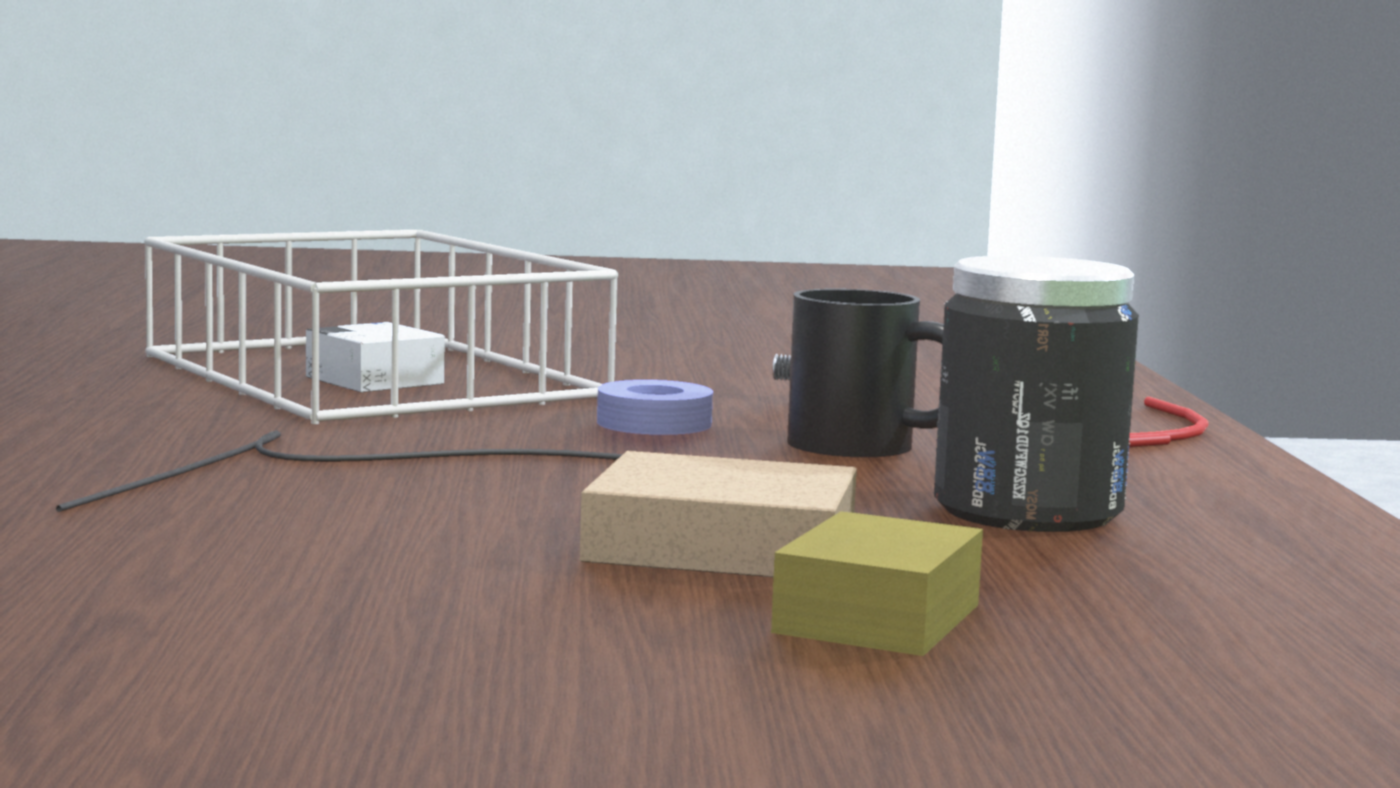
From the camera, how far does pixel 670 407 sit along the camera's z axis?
109.4 cm

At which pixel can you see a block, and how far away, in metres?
(877,582), 0.717 metres

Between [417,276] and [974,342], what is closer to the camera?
[974,342]

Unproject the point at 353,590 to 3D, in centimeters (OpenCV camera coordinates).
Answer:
(-13.2, 7.5, 77.2)

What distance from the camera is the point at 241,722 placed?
2.040ft

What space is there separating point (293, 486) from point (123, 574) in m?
0.165

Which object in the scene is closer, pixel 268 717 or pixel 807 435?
pixel 268 717

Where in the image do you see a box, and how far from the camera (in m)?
[706,511], 0.812 m

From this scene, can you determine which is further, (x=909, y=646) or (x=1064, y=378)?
(x=1064, y=378)

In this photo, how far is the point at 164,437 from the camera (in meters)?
1.041

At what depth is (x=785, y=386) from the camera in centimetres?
126.3

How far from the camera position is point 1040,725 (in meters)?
0.646

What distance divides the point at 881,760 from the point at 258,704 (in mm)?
196

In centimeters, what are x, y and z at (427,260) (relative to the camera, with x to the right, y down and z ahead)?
(-25.2, -12.4, 188.0)

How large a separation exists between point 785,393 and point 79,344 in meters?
0.467

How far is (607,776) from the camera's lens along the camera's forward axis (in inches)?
23.13

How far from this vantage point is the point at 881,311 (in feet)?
3.420

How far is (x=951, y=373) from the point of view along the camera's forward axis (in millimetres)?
916

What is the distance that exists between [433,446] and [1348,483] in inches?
173.09
